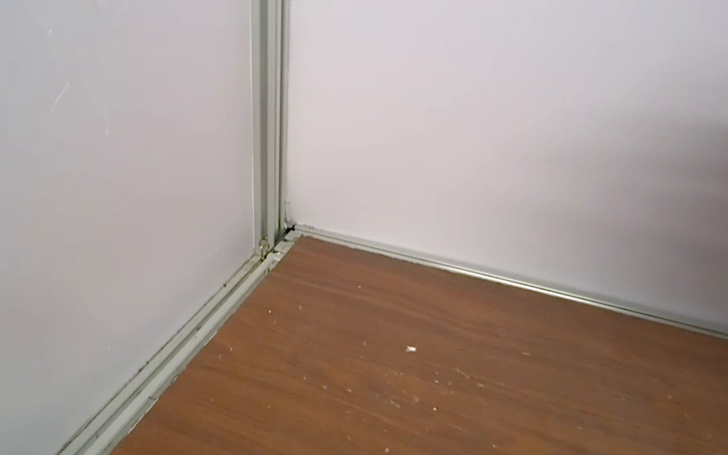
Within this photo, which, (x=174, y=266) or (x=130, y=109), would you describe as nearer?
(x=130, y=109)

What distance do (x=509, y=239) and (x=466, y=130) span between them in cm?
11.9

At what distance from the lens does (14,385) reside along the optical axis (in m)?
0.282

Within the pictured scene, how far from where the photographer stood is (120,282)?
377 mm

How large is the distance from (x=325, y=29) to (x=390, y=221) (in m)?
0.213

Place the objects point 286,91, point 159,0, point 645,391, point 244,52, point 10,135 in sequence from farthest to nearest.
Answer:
point 286,91 > point 244,52 > point 645,391 > point 159,0 > point 10,135

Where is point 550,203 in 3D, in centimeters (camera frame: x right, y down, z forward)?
(17.6, -1.9, 53.3)

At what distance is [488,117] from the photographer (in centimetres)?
52.0

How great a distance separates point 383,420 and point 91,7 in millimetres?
339

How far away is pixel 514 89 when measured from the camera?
504 mm

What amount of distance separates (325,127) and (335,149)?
1.08 inches

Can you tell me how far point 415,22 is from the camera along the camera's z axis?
1.653 feet

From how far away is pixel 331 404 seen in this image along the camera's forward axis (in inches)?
14.32

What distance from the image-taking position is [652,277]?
20.84 inches

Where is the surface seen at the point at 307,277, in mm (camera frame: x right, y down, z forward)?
(-62, 51, 508)

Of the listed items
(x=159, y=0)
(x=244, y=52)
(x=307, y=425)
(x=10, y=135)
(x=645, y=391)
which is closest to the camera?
(x=10, y=135)

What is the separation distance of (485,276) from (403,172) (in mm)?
135

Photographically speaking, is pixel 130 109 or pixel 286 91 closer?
pixel 130 109

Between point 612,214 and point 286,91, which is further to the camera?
point 286,91

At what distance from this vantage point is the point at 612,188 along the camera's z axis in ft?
1.682

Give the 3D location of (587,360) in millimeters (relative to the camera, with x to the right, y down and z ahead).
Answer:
(179, 106, 449)

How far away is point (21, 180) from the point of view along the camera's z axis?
269mm

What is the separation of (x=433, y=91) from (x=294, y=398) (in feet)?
1.052
